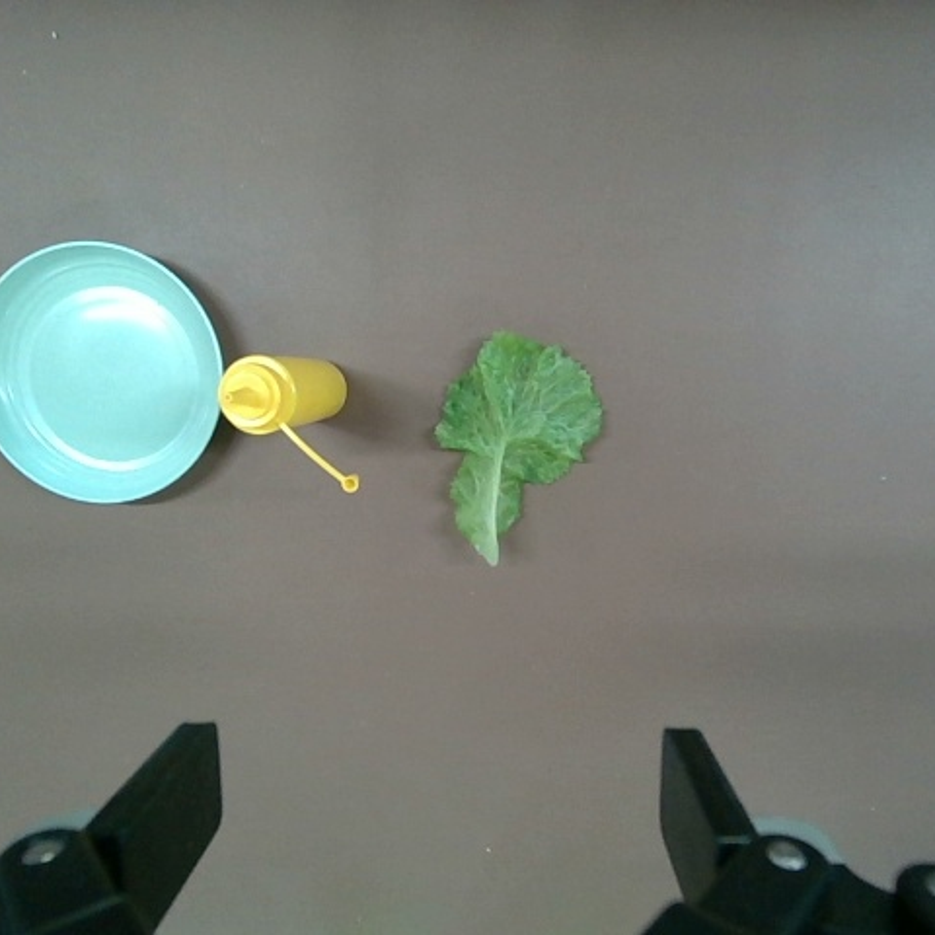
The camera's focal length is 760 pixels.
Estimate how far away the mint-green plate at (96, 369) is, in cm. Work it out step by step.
Physical size ≈ 19.9 cm
Opposite edges: (95, 242), (95, 501)
Size in pixels = 501 - 242 = 259 px
Depth = focal length · physical size / size in pixels = 760 · 19.9 / 259 = 58.4 cm
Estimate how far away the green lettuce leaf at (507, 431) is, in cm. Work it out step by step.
Physical size ≈ 14.0 cm
Opposite edges: (453, 499), (568, 356)
Size in pixels = √((568 - 453)² + (499 - 356)²) = 184 px
Depth = focal length · physical size / size in pixels = 760 · 14.0 / 184 = 57.8 cm
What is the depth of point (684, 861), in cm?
12.9
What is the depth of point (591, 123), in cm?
55.8
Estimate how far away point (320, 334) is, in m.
0.587
